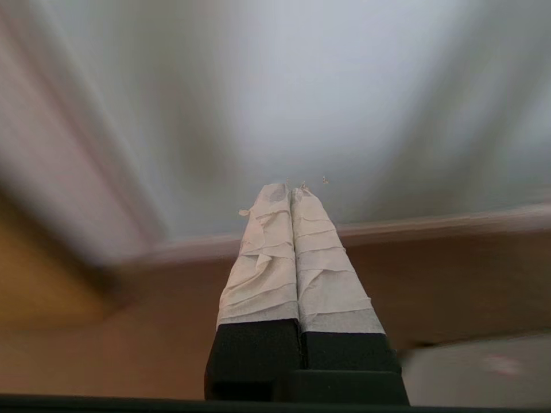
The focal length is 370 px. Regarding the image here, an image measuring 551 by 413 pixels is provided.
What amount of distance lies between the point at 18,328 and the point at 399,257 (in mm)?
896

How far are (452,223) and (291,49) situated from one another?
620mm

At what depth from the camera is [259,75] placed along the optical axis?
0.47 m

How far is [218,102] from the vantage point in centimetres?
49.9

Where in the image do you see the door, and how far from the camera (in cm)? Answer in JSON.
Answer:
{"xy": [283, 86], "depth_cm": 49.0}

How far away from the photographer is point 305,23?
0.42 metres

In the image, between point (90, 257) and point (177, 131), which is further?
point (90, 257)

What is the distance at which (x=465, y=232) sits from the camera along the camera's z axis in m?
0.90

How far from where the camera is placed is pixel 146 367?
760 millimetres

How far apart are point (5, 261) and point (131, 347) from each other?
35.3 cm

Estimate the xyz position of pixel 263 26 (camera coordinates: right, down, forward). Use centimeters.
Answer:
(-1.3, -20.0, 41.4)

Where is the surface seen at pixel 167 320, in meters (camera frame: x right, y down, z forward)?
(-0.240, 0.253, 0.809)

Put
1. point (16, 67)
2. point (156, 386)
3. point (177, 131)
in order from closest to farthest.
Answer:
point (16, 67), point (177, 131), point (156, 386)

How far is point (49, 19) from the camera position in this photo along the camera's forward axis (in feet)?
1.21

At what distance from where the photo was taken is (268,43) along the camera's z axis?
0.43 m

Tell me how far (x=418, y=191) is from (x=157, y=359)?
25.06 inches

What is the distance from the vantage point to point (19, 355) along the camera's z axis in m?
0.77

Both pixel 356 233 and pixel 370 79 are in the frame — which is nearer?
pixel 370 79
